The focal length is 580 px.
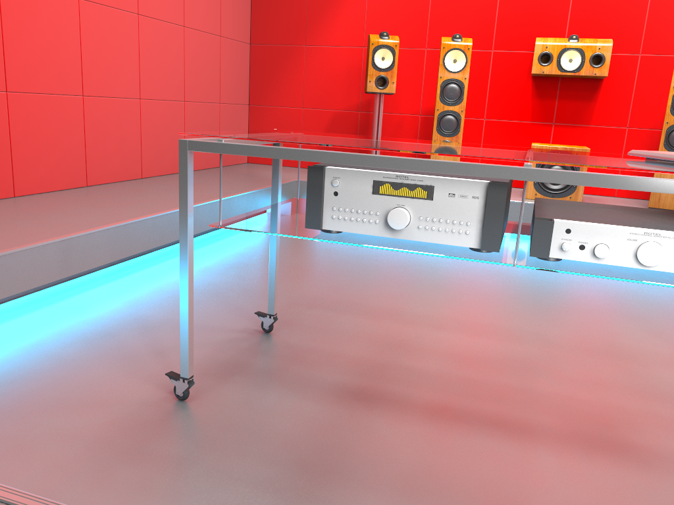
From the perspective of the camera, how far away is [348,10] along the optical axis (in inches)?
182

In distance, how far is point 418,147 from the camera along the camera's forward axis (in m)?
1.32

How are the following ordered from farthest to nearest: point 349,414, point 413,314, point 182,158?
point 413,314
point 349,414
point 182,158

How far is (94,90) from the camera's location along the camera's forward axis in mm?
3283

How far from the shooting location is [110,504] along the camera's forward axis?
3.68 feet

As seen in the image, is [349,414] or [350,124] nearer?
[349,414]

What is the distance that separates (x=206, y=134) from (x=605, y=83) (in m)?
3.71

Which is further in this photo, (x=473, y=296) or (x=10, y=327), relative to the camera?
(x=473, y=296)

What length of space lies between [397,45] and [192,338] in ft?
10.4

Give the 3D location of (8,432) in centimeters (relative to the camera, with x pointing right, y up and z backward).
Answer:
(-75, -41, -134)

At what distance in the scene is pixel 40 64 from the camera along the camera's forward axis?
2.91 metres

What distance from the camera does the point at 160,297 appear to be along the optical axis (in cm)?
231

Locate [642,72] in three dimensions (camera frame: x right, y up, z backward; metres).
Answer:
(2.13, 1.26, -4.07)

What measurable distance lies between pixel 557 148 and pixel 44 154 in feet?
9.98

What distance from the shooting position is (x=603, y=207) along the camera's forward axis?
140 cm

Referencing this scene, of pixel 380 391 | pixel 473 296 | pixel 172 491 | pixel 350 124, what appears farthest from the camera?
pixel 350 124

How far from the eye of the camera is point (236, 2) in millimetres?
4634

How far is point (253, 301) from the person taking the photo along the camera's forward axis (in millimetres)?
2325

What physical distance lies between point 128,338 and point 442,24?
11.6 feet

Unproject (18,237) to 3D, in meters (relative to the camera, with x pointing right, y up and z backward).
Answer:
(-1.15, 0.06, -2.10)

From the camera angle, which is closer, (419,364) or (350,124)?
(419,364)

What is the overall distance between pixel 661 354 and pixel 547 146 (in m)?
2.06

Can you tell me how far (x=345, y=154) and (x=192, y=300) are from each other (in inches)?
21.5
